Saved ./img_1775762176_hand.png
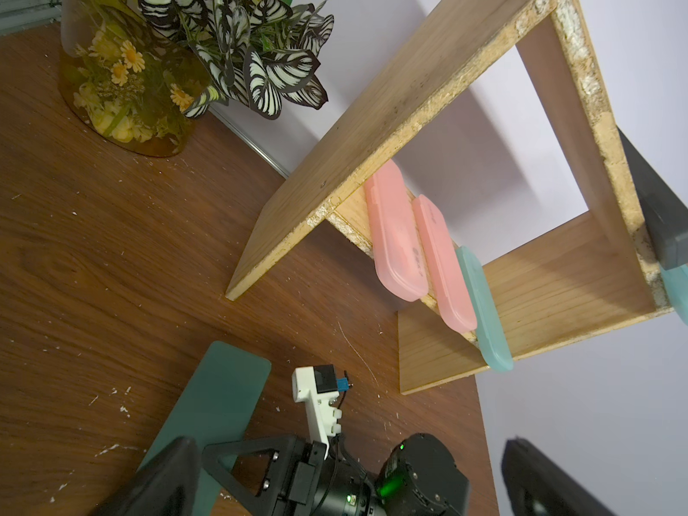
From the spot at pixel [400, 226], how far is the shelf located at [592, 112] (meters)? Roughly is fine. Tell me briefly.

Estimated: 0.19 m.

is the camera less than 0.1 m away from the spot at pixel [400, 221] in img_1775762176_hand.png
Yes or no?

no

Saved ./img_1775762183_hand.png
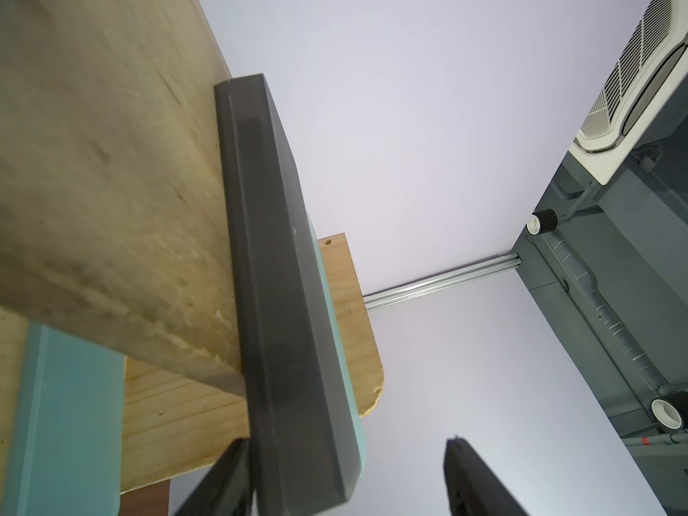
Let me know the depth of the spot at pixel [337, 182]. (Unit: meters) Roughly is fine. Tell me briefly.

Looks like 0.48 m.

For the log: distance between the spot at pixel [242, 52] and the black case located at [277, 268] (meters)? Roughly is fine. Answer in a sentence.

I'd say 0.31 m.

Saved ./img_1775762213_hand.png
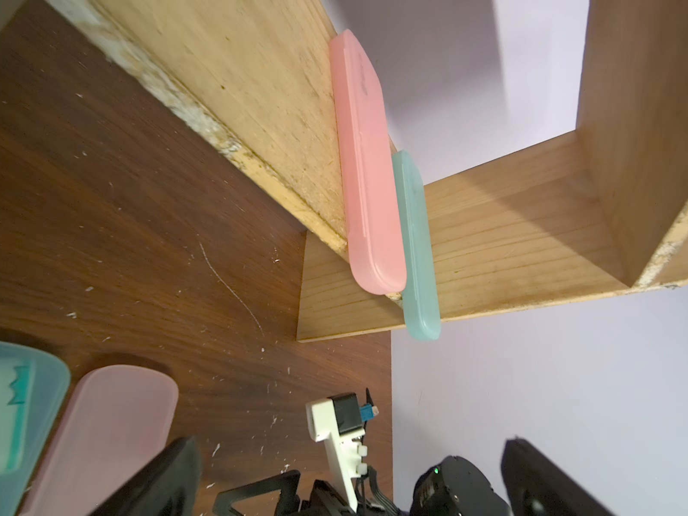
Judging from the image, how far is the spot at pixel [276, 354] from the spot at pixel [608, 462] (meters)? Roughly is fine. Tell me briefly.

Just about 0.64 m.

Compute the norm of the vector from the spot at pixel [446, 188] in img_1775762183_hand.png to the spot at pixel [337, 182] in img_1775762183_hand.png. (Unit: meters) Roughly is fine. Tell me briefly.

Around 0.21 m.

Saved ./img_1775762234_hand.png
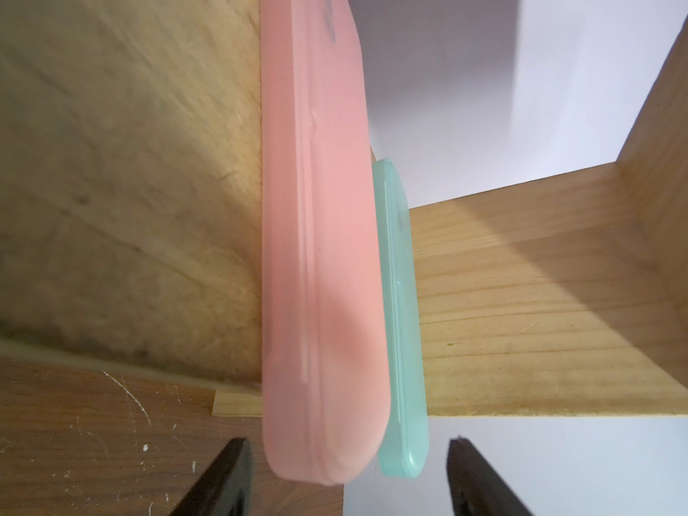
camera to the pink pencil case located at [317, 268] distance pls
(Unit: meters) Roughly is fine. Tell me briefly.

0.09 m.

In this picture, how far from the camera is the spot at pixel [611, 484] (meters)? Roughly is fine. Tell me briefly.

Somewhere near 0.44 m.

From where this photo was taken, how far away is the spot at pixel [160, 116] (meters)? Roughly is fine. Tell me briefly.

Somewhere near 0.07 m.

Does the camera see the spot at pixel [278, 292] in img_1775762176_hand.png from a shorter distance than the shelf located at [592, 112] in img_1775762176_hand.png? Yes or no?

no

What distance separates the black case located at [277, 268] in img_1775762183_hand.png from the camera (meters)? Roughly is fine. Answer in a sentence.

I'd say 0.12 m.

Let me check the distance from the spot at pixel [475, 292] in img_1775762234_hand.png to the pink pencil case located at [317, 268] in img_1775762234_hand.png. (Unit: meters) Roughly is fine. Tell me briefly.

About 0.21 m, straight-line.

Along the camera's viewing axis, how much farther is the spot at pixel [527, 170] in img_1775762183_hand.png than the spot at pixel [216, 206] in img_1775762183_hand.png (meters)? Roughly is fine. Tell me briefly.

Roughly 0.44 m.

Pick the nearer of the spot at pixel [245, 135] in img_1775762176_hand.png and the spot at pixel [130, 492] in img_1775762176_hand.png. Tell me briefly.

the spot at pixel [130, 492] in img_1775762176_hand.png

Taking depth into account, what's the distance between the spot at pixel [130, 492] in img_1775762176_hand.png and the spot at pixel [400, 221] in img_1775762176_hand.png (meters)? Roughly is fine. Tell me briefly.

Just about 0.32 m.

